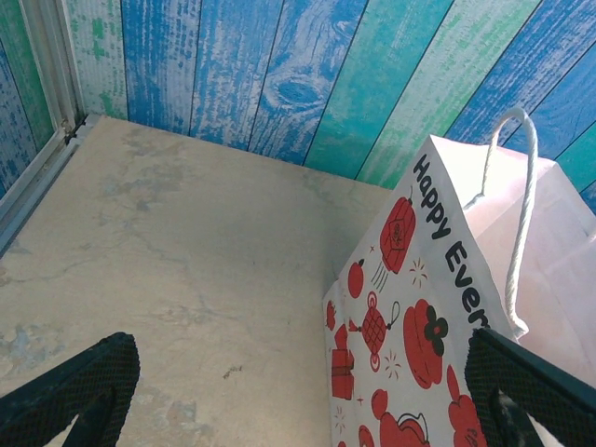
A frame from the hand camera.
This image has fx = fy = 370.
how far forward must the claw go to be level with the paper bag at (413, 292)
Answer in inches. about 5.4 in
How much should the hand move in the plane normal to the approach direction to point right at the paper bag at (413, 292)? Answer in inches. 3.1 in right, 3.4 in down
